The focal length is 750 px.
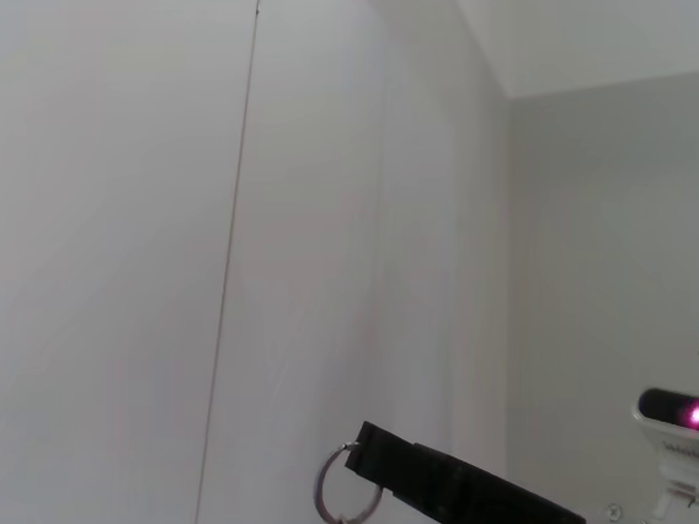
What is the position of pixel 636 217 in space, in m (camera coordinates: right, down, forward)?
(0.650, -0.102, 1.724)

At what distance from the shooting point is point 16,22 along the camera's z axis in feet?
1.777

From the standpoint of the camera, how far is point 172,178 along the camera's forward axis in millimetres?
689

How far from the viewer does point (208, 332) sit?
0.724 meters

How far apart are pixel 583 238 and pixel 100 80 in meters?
1.378

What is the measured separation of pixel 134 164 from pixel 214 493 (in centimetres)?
32.2

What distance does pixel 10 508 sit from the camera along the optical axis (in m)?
0.513

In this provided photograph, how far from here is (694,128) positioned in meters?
1.723

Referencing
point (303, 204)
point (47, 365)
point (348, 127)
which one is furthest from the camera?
point (348, 127)

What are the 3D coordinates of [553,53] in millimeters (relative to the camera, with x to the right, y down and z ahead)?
(521, -535, 1948)

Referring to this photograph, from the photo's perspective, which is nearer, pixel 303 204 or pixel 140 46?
pixel 140 46

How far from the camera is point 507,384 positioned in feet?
5.734

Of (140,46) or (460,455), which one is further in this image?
(460,455)

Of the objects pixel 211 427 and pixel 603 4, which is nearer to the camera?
pixel 211 427

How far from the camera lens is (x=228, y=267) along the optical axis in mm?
761

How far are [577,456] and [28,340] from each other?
4.462 ft

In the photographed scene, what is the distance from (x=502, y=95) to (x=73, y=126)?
56.76 inches

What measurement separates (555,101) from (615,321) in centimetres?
58.9

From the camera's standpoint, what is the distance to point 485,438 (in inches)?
61.60

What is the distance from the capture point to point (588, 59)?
189.7 cm

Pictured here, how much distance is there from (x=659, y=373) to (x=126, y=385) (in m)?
1.298

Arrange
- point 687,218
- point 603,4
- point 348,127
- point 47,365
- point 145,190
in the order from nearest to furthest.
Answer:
point 47,365
point 145,190
point 348,127
point 687,218
point 603,4

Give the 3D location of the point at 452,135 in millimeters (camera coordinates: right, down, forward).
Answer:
(202, -248, 1479)
